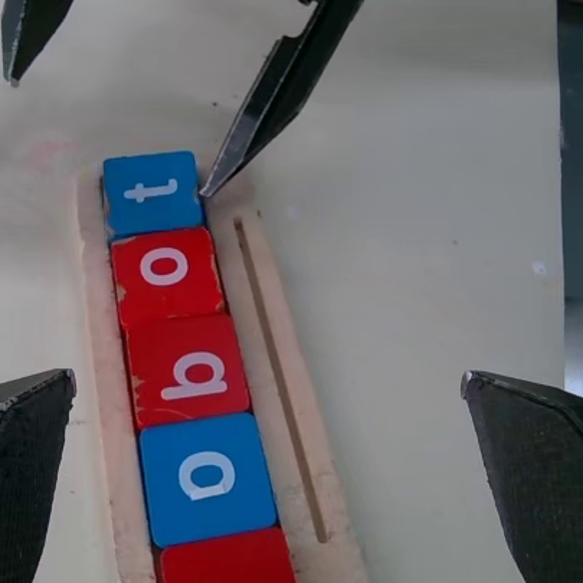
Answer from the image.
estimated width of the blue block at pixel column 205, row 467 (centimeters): 3.1
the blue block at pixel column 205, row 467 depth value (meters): 0.145
